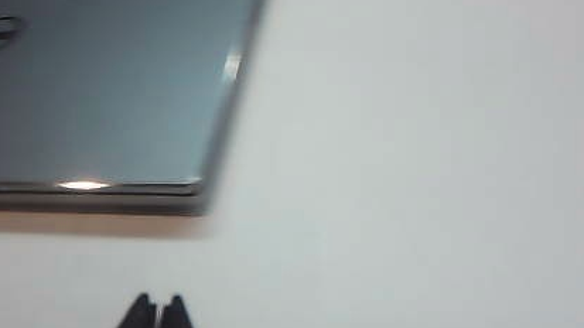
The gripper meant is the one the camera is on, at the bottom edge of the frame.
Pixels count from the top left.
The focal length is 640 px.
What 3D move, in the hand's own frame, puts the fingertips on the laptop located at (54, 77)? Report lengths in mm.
84 millimeters left, then 98 millimeters down, then 224 millimeters forward
